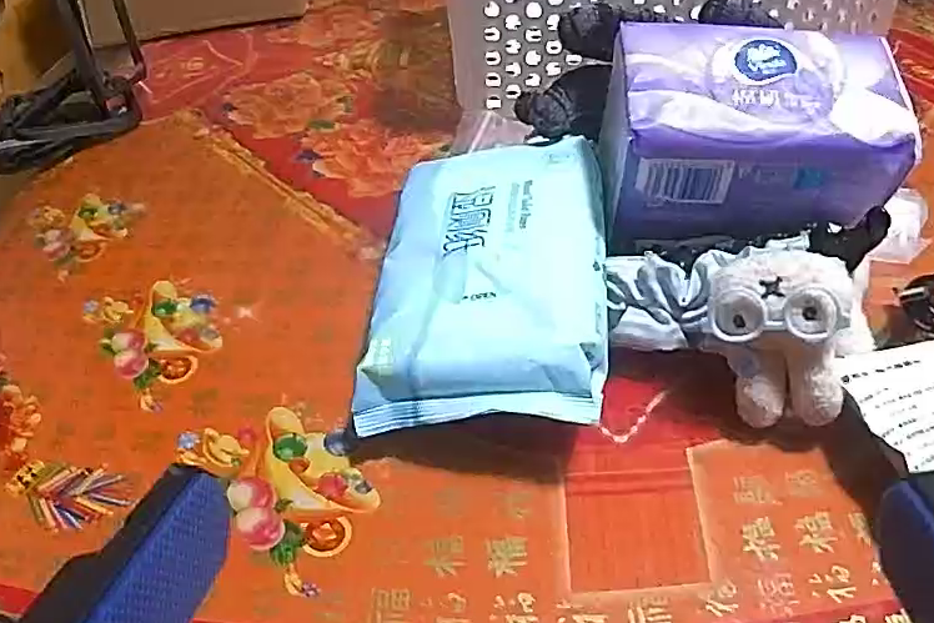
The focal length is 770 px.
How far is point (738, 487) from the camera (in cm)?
26.2
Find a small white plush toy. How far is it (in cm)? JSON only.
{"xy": [793, 335], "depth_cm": 25.3}
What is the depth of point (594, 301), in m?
0.272
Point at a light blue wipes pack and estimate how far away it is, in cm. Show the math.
Pixel: (487, 297)
Endpoints: (375, 293), (604, 280)
Span in pixels = sqrt((604 - 375)**2 + (293 - 280)**2) = 229 px
Actual span ~ 8.6 cm
Distance = focal length * actual span / span in pixels = 770 * 8.6 / 229 = 28.9 cm
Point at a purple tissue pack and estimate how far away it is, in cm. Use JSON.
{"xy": [762, 129], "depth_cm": 27.8}
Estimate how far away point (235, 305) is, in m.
0.334
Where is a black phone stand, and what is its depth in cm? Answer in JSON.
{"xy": [86, 66], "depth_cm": 41.8}
